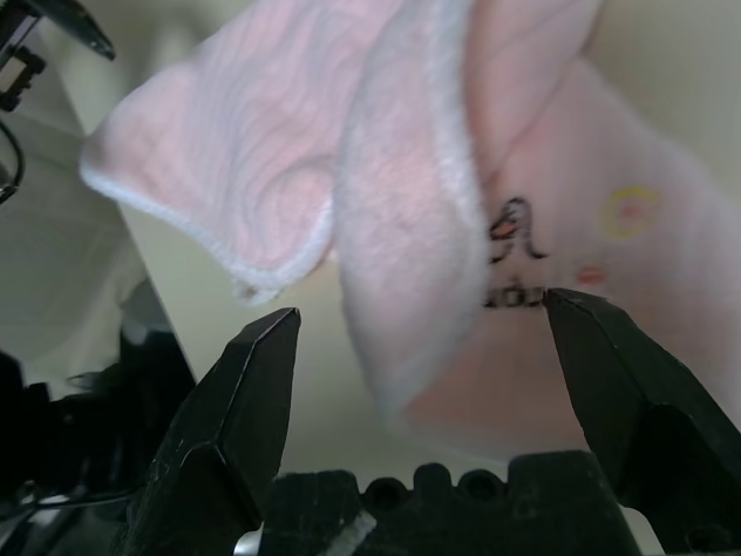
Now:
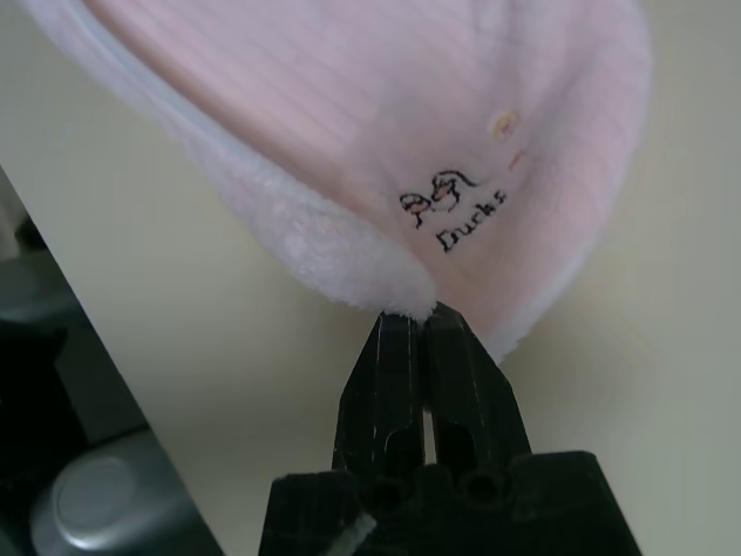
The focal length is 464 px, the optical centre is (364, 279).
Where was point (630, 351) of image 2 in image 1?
out of view
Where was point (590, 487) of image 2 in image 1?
on the gripper
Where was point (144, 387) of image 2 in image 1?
hidden
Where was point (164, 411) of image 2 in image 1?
hidden
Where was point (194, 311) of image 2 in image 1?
[298, 408]
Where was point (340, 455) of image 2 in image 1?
on the gripper
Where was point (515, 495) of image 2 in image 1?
on the gripper
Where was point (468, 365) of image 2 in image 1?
on the gripper
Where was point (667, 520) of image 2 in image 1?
out of view
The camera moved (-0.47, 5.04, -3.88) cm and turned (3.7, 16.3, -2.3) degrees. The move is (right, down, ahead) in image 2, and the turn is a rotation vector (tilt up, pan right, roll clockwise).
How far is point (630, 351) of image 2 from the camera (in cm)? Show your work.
In image 1: out of view, so can't triangulate
Estimated depth ≈ 16.9 cm
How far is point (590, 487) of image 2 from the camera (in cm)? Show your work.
In image 1: it moves with the camera, so can't triangulate
Estimated depth ≈ 6.3 cm
